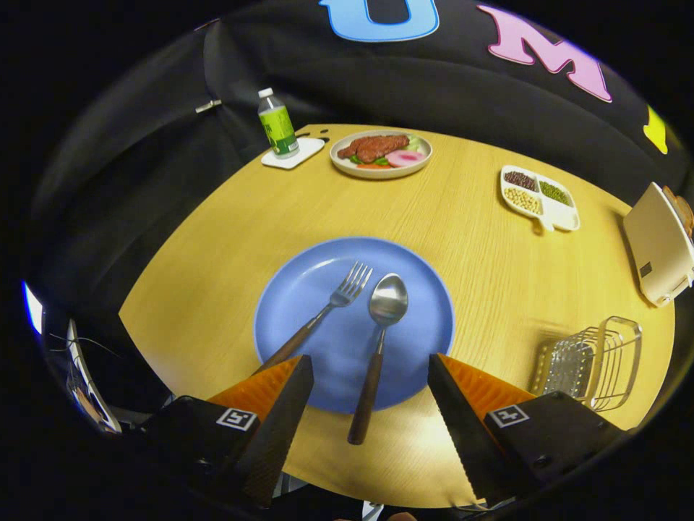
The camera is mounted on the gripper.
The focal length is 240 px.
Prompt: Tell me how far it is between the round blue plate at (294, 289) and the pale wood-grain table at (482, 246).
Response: 24.0cm

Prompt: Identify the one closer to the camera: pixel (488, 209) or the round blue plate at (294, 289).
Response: The round blue plate at (294, 289)

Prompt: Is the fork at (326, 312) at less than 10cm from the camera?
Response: No

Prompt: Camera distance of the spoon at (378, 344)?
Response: 21.0cm

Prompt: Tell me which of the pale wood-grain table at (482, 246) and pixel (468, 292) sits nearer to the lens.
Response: Pixel (468, 292)

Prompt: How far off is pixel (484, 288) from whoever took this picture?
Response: 23.1cm

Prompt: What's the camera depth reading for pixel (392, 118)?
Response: 54.9cm

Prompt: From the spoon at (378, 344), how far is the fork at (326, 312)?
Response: 6.6cm

